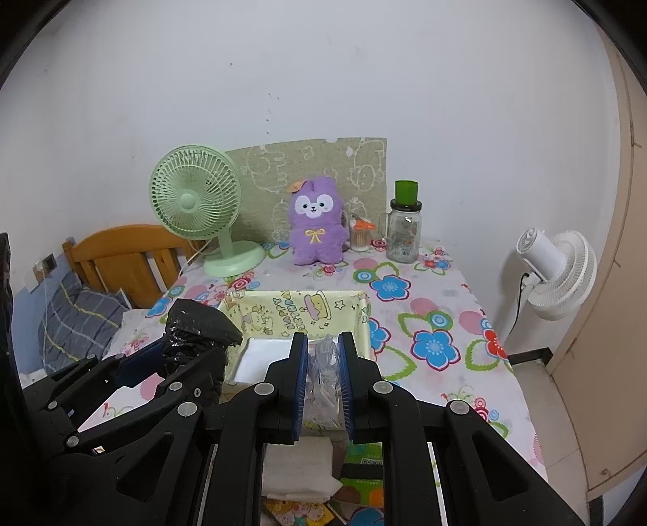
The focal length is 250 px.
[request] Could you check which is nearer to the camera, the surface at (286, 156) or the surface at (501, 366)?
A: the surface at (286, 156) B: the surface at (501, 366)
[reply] B
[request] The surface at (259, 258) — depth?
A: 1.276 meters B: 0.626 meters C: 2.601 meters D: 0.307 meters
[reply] B
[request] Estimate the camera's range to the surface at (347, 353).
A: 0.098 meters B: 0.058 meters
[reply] A
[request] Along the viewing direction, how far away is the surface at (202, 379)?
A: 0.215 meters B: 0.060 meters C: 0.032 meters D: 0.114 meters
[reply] D
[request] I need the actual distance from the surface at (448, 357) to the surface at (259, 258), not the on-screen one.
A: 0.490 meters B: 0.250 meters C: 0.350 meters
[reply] A
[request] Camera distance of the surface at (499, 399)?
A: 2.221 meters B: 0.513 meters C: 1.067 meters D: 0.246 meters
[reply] D
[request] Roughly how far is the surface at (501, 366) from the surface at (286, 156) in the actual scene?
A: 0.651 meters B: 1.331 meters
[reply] A
